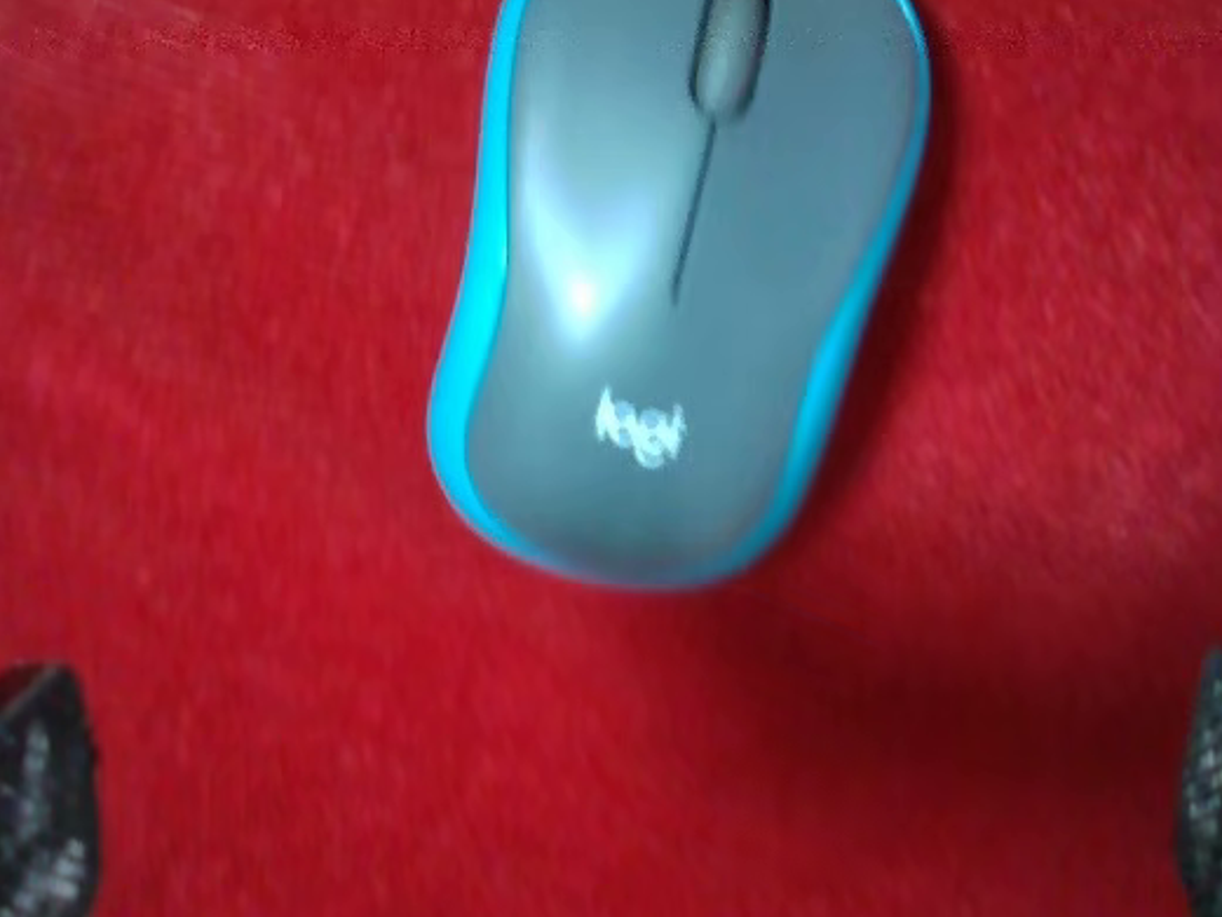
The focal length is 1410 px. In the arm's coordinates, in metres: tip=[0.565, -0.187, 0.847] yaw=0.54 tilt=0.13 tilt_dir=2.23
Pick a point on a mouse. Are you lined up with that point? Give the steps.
Mouse: at (709, 85)
Spot straight below the gripper: (618, 497)
Offset right in the image ≈ 0.012 m
Offset up in the image ≈ 0.052 m
Image right, in the arm's axes = (cos(yaw), sin(yaw)) = (cos(0.54), sin(0.54)) = (0.858, 0.514)
Image up, in the arm's axes = (-sin(yaw), cos(yaw)) = (-0.514, 0.858)
Move = offset right · image right + offset up · image up = 0.012 · (0.858, 0.514) + 0.052 · (-0.514, 0.858) = (-0.016, 0.051) m
Goal = tip + move = (0.565, -0.187) + (-0.016, 0.051) = (0.549, -0.136) m
Distance to move = √((-0.016)² + 0.051²) = 0.053 m
Lined up (within 0.02 m)? 0.053 ≥ 0.02, so no
